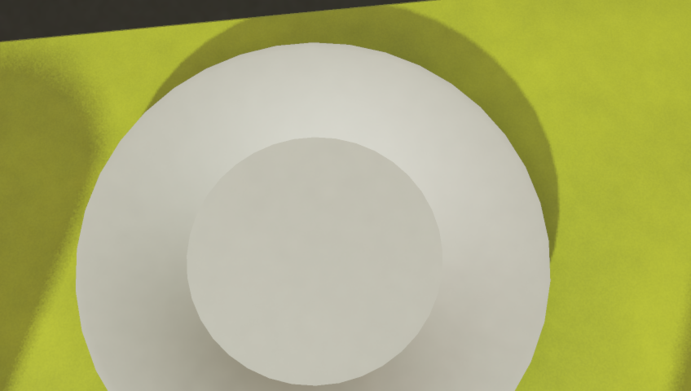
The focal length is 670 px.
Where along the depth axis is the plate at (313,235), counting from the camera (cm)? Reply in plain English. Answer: Roughly 26.0 cm.
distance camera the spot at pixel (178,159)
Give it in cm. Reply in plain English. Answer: 26.3 cm.
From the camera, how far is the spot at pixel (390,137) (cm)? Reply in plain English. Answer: The spot at pixel (390,137) sits about 27.1 cm away.
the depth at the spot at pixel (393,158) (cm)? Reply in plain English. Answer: It's roughly 27.1 cm from the lens.
